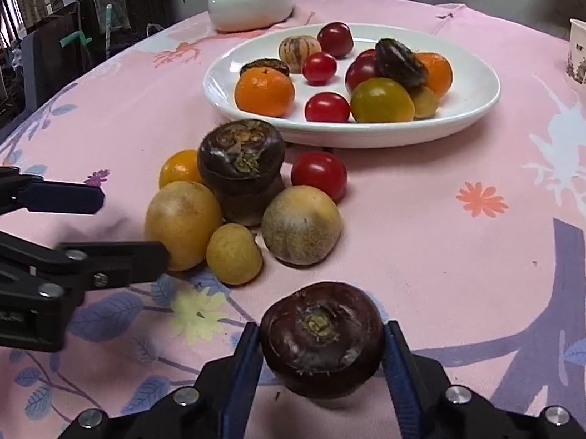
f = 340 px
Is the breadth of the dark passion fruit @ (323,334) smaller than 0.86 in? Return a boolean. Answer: false
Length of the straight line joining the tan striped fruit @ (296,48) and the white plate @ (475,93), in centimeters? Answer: about 16.8 cm
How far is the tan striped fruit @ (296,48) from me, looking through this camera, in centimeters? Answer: about 28.2 cm
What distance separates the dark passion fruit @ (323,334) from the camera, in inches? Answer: about 4.2 in
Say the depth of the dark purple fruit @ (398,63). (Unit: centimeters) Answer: about 20.1 cm
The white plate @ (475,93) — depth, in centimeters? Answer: about 25.5 cm
